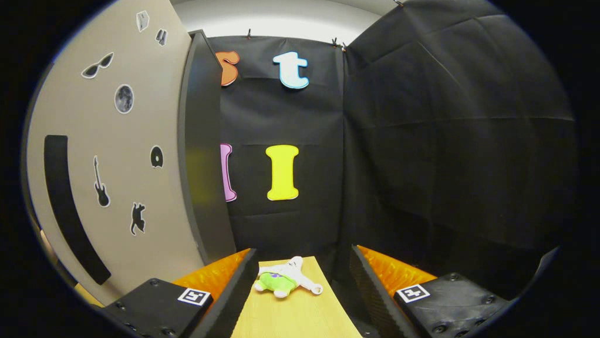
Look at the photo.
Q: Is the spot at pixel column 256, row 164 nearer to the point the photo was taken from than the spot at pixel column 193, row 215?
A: no
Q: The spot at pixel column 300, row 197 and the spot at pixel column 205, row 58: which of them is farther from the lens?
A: The spot at pixel column 300, row 197, it's more distant.
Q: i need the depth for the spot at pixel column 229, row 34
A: Around 74.3 cm.
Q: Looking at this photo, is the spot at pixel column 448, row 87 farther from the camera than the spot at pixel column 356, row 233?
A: no
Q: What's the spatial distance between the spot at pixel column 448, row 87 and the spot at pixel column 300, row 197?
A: I'd say 82.1 cm.
